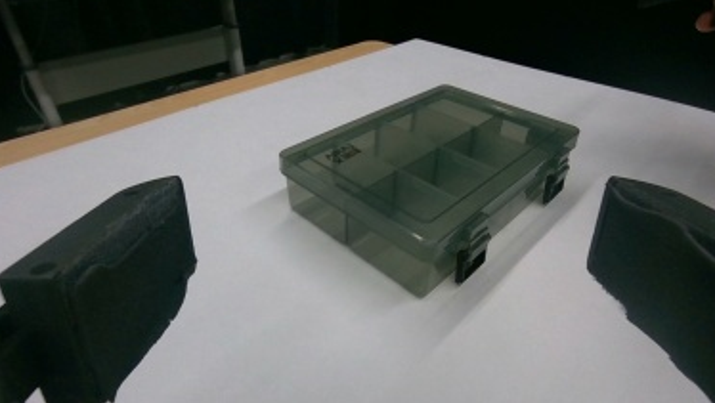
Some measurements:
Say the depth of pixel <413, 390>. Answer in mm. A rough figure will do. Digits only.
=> 196
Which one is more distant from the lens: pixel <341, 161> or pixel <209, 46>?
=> pixel <209, 46>
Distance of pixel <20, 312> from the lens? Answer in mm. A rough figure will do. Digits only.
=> 54
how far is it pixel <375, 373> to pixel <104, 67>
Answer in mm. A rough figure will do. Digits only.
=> 1778
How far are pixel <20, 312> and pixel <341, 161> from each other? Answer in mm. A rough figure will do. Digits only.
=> 236
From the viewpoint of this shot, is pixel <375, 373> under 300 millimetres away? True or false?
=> true
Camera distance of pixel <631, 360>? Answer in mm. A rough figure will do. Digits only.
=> 210
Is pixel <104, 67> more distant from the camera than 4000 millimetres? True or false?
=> false
